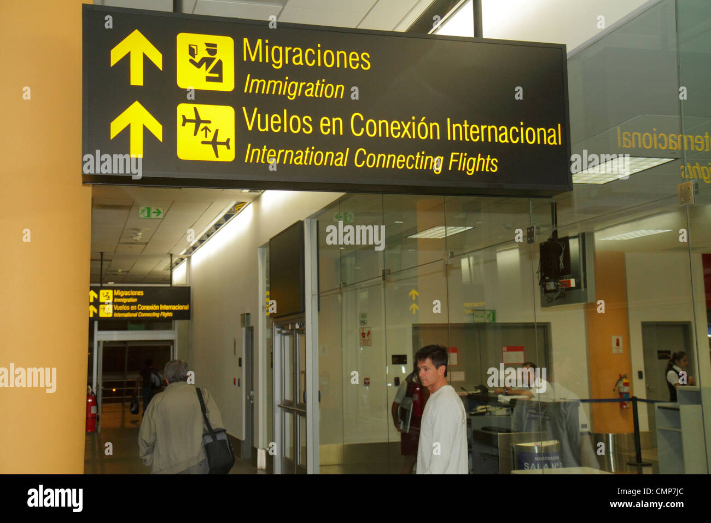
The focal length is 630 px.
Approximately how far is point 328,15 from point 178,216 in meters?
7.82

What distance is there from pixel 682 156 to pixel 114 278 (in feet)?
67.6

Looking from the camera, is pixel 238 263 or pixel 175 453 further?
pixel 238 263

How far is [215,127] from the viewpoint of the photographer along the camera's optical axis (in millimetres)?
2688

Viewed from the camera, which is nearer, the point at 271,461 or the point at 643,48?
the point at 643,48

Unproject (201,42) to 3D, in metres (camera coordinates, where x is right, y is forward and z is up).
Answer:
(-0.67, 2.73, 0.95)

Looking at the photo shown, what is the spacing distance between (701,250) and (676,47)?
3.56ft

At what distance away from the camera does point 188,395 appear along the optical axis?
14.7 feet

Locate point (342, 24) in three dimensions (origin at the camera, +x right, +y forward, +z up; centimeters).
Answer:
(-11, 517, 194)

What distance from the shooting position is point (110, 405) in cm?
2359

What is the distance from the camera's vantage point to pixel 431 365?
375 cm

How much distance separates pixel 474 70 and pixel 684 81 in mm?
1174

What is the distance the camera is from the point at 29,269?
2.38 meters

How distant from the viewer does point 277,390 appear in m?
9.72

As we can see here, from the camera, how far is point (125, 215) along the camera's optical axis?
38.3 ft

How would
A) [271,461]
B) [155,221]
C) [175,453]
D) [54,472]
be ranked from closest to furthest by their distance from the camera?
1. [54,472]
2. [175,453]
3. [271,461]
4. [155,221]

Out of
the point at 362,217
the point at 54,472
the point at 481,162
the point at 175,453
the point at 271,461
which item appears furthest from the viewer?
the point at 271,461

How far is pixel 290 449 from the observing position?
29.6 feet

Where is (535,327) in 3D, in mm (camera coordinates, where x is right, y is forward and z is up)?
(1205, 4227, -441)

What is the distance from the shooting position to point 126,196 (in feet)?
33.0

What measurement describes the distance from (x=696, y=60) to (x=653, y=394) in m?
1.73

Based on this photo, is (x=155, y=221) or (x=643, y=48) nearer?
(x=643, y=48)

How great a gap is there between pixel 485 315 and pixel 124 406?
2052 centimetres
